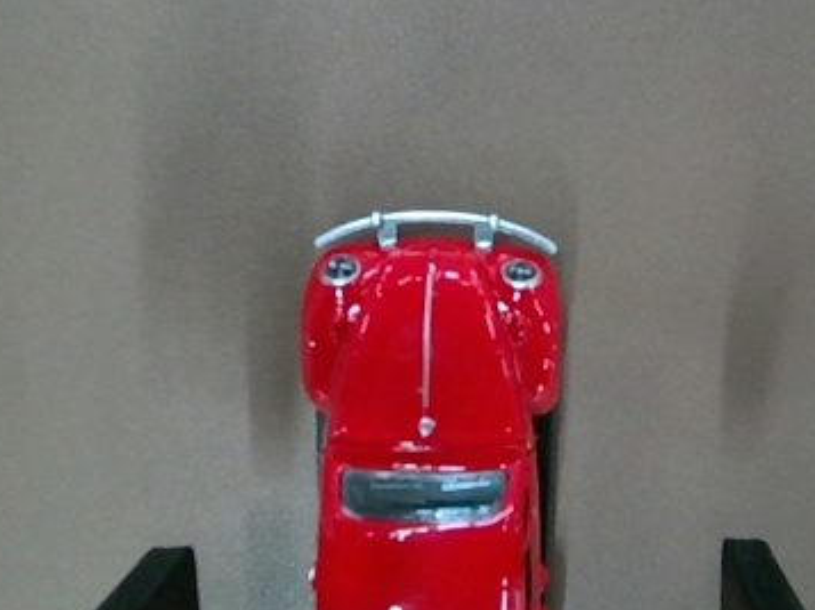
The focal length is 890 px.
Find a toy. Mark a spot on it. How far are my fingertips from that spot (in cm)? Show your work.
Where the fingertips would meet: pixel (465, 561), depth ~ 16.4 cm
Toy: pixel (432, 492), depth ~ 14.6 cm
Forward = object depth - fingertip depth = 14.6 - 16.4 = -1.8 cm
Right of the fingertips ~ -0.4 cm
Down from the fingertips ~ -1.9 cm
Straight-line distance = sqrt(forward**2 + right**2 + down**2) = sqrt((-1.8)**2 + (-0.4)**2 + (-1.9)**2) = 2.6 cm
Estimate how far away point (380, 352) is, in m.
0.147
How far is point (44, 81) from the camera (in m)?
0.160
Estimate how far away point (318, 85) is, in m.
0.163
